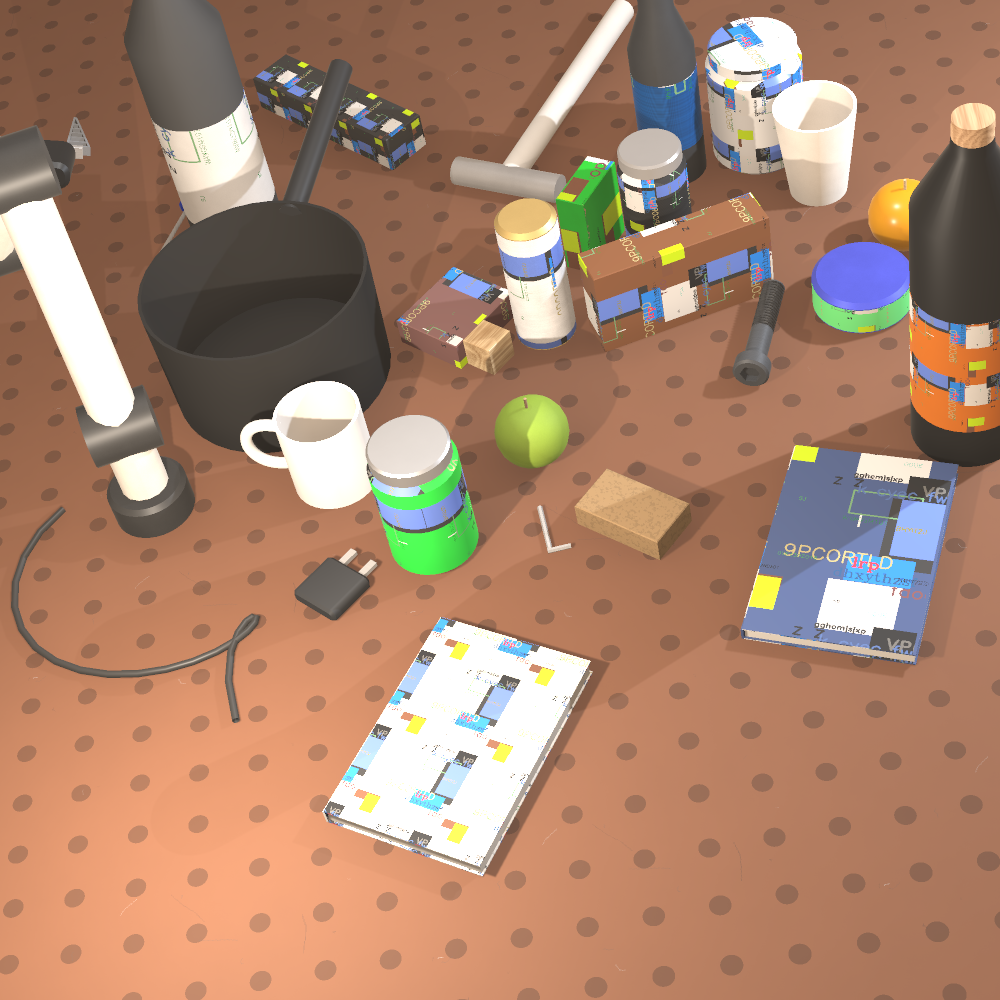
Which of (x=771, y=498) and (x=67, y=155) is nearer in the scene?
(x=771, y=498)

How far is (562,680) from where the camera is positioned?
4.798 ft

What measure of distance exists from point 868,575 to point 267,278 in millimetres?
635

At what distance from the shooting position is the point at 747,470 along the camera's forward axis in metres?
1.590

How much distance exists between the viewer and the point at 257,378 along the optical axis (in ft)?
5.319

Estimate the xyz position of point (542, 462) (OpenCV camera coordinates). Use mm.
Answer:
(35, -31, 1604)

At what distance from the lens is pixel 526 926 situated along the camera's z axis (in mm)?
1346

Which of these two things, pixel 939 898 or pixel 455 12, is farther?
pixel 455 12

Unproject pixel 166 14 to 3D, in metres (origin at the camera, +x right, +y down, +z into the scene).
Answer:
(-0.286, -0.416, 1.686)

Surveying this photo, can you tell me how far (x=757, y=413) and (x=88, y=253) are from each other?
0.696m

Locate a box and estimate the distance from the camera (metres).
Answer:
(453, 315), 1.729 metres

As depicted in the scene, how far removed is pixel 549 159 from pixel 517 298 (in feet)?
0.884

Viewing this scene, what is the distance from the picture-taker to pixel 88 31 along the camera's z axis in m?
2.175

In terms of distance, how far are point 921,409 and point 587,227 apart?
36.3 centimetres

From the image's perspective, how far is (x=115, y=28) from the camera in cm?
217.0

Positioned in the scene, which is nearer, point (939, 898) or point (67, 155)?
point (939, 898)

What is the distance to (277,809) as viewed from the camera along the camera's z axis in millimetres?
1444

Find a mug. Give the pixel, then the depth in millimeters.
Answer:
(323, 462), 1594 millimeters

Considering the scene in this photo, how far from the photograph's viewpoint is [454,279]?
5.776ft
